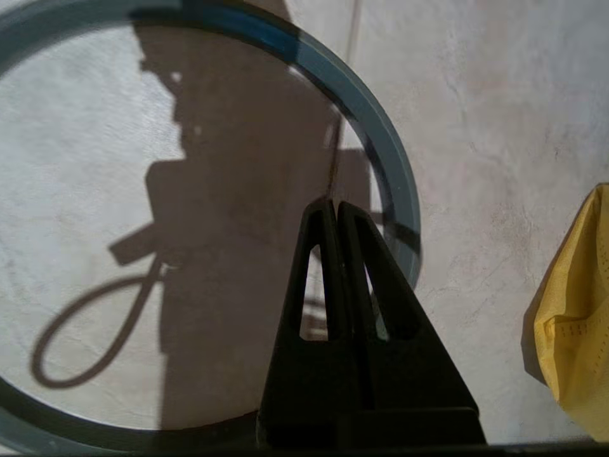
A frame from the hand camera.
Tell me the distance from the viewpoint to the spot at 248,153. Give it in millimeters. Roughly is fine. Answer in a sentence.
From the viewpoint of this photo, the spot at 248,153 is 201 mm away.
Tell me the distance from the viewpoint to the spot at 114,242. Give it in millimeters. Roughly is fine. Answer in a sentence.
From the viewpoint of this photo, the spot at 114,242 is 199 mm away.
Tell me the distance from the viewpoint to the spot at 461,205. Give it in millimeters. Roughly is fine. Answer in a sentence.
From the viewpoint of this photo, the spot at 461,205 is 238 mm away.
